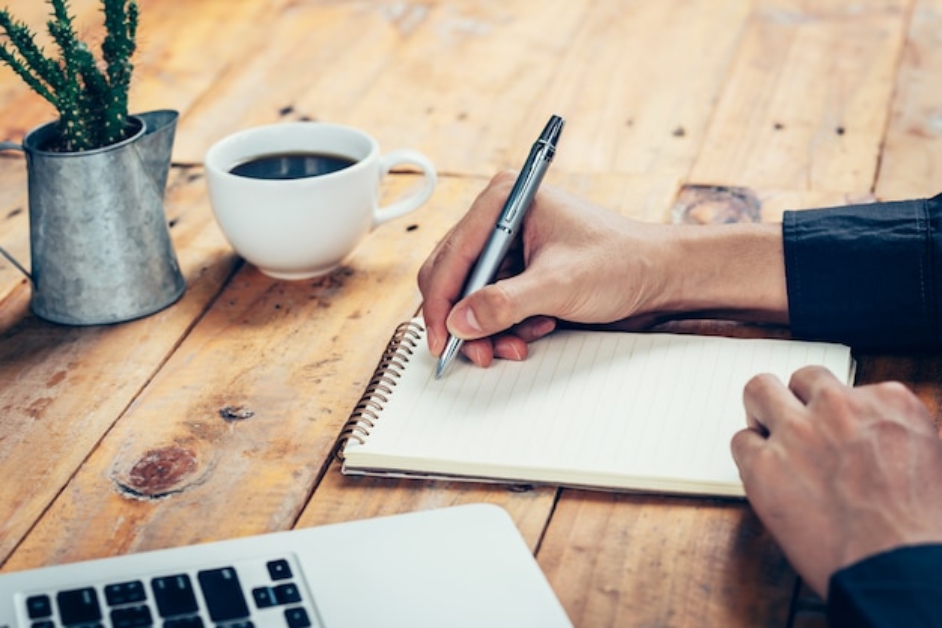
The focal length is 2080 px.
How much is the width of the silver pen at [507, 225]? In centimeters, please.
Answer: ~1.0 cm
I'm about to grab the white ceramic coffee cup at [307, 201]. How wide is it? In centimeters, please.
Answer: ~7.5 cm
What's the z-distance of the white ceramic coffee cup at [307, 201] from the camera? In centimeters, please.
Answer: ~99.4 cm
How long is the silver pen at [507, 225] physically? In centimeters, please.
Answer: ~13.1 cm
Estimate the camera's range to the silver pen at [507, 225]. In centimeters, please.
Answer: ~93.6 cm
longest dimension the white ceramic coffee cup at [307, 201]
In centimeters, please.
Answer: ~10.7 cm
